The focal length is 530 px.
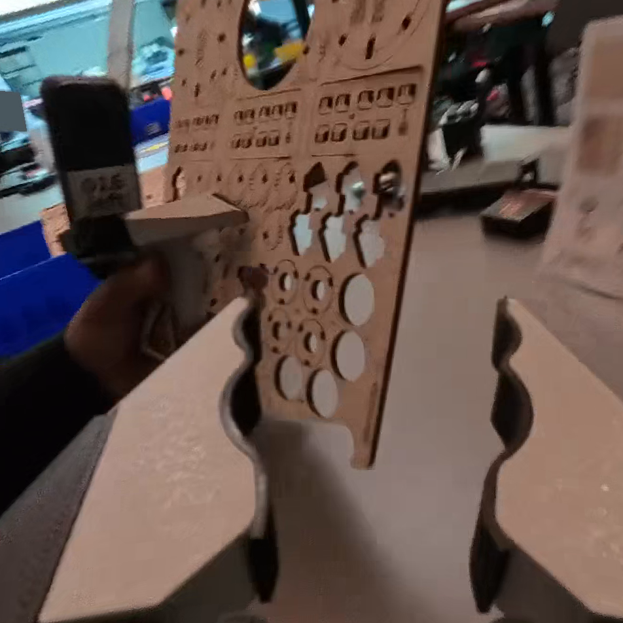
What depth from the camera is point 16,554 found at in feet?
0.236

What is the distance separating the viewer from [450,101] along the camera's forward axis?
2.626 metres

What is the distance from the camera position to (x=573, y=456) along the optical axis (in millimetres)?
76

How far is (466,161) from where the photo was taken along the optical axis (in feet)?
2.256

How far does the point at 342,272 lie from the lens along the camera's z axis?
17.4 cm

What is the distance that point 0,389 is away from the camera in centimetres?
33.8

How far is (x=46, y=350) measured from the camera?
33.9 cm

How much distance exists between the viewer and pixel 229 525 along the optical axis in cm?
7.2

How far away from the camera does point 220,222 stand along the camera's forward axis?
0.752 feet

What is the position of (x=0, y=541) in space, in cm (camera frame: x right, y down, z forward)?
(-4.0, 3.1, 7.4)
